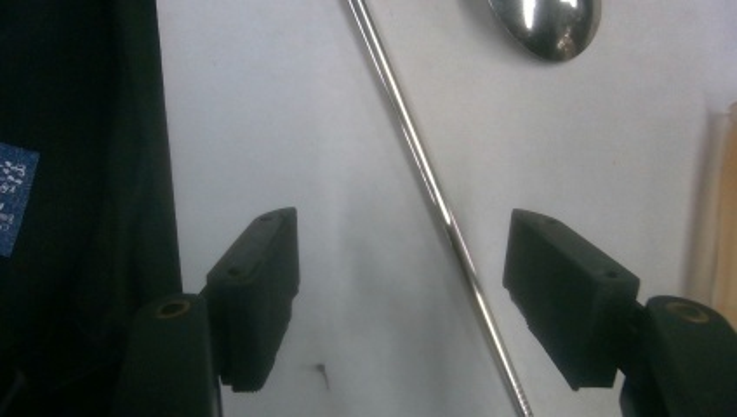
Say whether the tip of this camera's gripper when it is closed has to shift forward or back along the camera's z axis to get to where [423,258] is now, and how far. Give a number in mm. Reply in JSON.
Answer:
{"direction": "forward", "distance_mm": 19}

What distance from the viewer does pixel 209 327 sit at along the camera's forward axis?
64 mm

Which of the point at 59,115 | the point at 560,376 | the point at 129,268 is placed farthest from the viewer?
the point at 129,268

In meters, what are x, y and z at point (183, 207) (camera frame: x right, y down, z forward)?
(-0.064, -0.001, 0.132)

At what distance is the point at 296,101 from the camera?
0.435ft

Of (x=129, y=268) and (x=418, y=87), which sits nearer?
(x=418, y=87)

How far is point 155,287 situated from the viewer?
0.697 ft

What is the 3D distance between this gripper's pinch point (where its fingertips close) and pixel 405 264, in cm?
2.2

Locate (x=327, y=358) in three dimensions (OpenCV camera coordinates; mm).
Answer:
(-14, 52, 131)

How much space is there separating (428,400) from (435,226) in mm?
60

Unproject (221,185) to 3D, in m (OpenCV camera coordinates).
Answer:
(-0.051, -0.009, 0.132)

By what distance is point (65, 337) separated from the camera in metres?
0.219

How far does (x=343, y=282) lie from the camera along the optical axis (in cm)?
13.1

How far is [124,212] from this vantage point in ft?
0.640

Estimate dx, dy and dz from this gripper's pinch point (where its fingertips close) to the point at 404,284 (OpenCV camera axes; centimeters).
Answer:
(0.4, 1.8, 1.9)

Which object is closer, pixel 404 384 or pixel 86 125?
pixel 404 384

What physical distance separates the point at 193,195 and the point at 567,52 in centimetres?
13.9

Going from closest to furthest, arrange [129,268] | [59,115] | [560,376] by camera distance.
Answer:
[560,376] < [59,115] < [129,268]

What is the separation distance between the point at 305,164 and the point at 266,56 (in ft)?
0.134

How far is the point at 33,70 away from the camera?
0.162 meters

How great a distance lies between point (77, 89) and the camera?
173mm

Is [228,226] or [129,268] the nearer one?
[228,226]

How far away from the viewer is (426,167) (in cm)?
13.2

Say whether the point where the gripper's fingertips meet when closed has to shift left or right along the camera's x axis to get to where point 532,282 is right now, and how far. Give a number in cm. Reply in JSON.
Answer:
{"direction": "right", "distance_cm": 3.0}

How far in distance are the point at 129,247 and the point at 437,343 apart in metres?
0.168

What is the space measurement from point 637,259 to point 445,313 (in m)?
0.069
